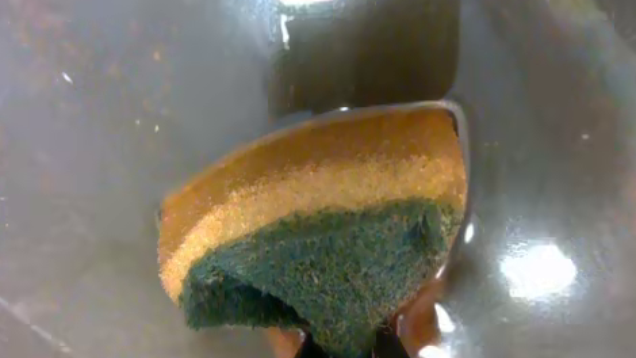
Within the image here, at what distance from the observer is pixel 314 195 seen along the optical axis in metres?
0.080

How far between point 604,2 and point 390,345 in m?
0.071

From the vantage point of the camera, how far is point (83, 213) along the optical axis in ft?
0.330

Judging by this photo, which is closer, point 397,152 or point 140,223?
point 397,152

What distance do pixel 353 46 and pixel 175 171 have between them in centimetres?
4.5

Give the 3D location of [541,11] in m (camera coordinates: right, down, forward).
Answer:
(0.040, -0.030, 0.074)

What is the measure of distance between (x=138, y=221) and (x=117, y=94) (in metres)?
0.028

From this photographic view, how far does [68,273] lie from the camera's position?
106 millimetres

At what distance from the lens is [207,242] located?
0.085 meters

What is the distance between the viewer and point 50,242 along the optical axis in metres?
0.104

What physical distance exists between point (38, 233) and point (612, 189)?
0.124 meters

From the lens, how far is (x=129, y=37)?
0.087m

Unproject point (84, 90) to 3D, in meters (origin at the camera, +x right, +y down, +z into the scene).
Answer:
(-0.047, -0.018, 0.092)

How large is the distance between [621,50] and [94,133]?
104 mm

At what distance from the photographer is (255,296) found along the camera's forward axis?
0.289 ft

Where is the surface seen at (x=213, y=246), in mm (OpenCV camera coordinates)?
(-20, 13, 85)

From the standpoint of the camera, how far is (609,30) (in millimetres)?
74

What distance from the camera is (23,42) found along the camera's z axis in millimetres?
90

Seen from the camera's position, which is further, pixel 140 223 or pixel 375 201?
pixel 140 223

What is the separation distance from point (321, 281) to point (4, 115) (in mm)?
75
